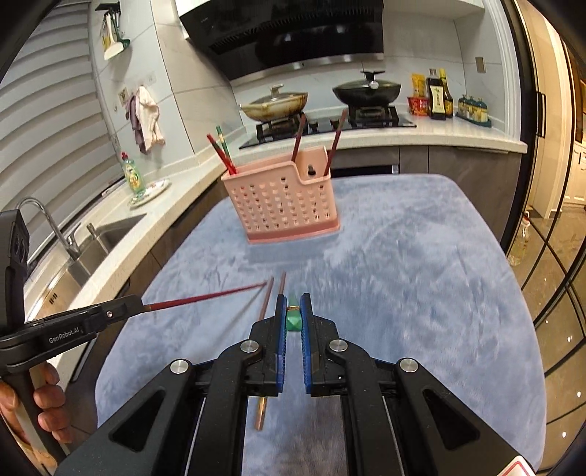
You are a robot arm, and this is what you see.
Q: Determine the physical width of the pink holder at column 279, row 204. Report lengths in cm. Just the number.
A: 18.0
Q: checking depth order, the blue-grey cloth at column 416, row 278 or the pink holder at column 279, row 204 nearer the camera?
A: blue-grey cloth
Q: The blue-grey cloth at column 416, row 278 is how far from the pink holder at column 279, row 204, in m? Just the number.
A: 0.254
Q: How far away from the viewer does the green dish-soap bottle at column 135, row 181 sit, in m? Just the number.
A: 0.860
